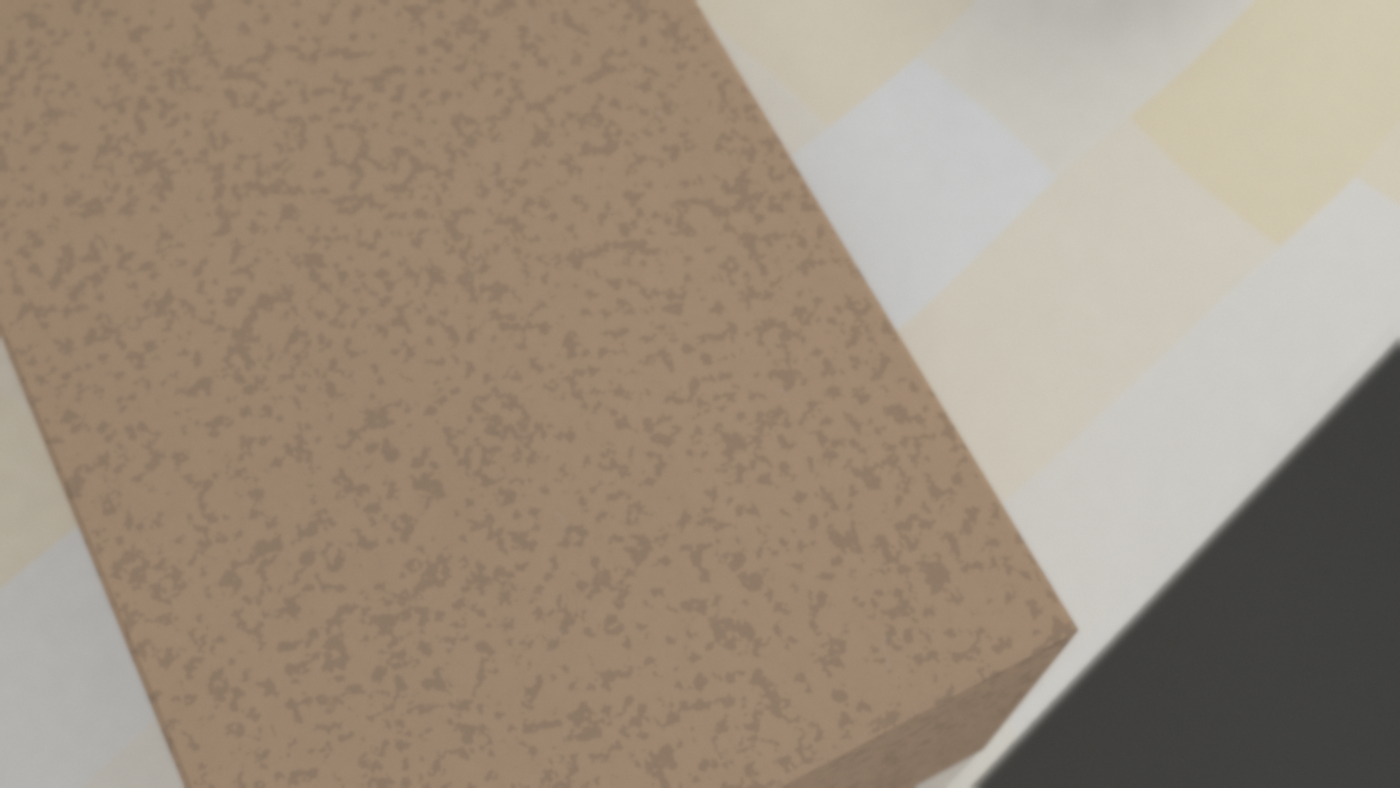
please estimate depth for the spot at pixel column 878, row 775
I need it in centimetres. Answer: 20
What depth would a depth sensor at the camera report for the spot at pixel column 335, row 89? I need it in centimetres. Answer: 20
Tell me if the spot at pixel column 655, row 622 is nearer to the camera than 8 cm. Answer: no
What distance separates the spot at pixel column 234, row 649 from the camera? I need it in centimetres. Answer: 18
How far is the spot at pixel column 164, row 3 from where the picture was taken? I need it in centimetres. Answer: 20
